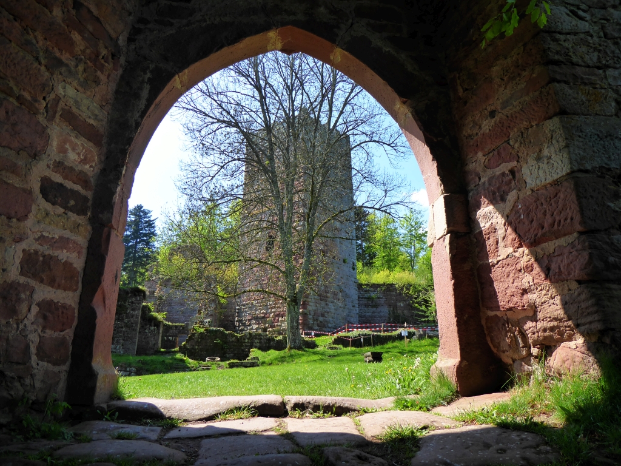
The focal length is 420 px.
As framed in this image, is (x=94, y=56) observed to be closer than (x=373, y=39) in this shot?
Yes

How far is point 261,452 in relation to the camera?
73.0 inches

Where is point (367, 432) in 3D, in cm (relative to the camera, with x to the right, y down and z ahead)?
(29, 102, 217)

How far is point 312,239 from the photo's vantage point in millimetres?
12703

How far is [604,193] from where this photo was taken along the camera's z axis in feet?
7.43

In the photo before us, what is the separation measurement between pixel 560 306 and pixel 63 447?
2.51 meters

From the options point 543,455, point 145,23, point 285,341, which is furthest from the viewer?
point 285,341

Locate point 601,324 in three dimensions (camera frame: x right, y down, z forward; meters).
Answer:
(1.41, 0.44, 2.05)

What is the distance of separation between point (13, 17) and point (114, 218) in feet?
3.96

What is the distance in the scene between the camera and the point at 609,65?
2590mm

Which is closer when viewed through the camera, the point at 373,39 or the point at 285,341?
the point at 373,39

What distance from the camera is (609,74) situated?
257 centimetres

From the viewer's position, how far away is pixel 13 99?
88.3 inches

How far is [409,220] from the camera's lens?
1427 cm

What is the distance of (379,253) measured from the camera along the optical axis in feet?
106

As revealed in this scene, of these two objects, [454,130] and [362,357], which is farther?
[362,357]

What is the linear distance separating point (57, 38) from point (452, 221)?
2785 millimetres

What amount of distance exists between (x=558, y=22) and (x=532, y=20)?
0.71 meters

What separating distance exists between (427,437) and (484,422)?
36cm

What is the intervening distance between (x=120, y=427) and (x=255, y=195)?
10.8m

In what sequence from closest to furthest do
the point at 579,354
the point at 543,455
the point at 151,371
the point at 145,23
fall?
1. the point at 543,455
2. the point at 579,354
3. the point at 145,23
4. the point at 151,371

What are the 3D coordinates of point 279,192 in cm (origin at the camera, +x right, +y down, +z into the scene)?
(-93, -123, 1288)

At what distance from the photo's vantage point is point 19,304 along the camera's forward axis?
218 centimetres
